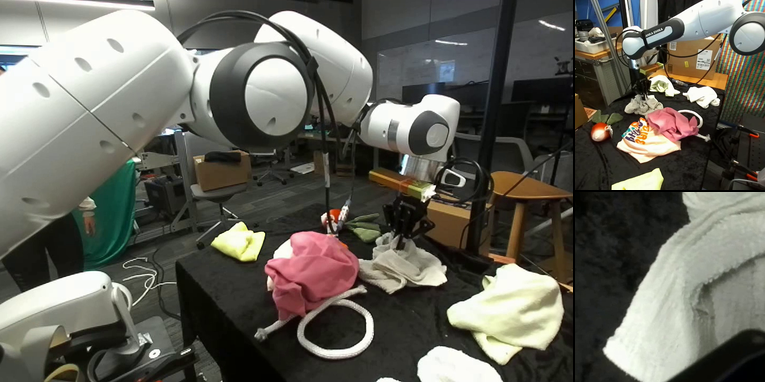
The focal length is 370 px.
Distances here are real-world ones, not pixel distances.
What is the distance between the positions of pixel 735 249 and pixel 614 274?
8.8 cm

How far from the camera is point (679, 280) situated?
0.19 meters

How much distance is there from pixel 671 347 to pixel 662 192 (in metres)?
0.09

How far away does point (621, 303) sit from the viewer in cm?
23.6

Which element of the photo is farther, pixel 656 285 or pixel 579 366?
pixel 579 366

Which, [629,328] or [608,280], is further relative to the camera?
[608,280]

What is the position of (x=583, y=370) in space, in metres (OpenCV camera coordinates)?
(-0.050, 0.050, 0.245)

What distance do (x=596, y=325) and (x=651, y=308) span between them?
0.165 ft

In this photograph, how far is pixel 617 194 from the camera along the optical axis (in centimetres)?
22.7

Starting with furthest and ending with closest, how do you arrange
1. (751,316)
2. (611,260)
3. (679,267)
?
(611,260)
(679,267)
(751,316)

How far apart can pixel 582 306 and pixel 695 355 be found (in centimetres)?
8.2

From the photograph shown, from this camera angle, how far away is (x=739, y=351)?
0.372 feet

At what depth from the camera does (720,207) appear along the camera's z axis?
0.19 m

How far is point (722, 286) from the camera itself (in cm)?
18.2

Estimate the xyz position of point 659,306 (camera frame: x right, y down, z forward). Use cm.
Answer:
(-0.5, 1.0, 20.2)

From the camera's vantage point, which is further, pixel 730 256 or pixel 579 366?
pixel 579 366

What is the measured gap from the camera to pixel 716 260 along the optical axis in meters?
0.18

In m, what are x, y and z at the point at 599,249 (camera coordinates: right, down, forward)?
(-0.040, -0.022, 0.233)

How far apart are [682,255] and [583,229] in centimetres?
7.0

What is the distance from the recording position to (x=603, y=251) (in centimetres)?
23.3

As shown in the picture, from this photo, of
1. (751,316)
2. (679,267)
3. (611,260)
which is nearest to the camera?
(751,316)

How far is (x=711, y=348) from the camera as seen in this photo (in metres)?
0.19

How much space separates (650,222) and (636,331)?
0.211 ft
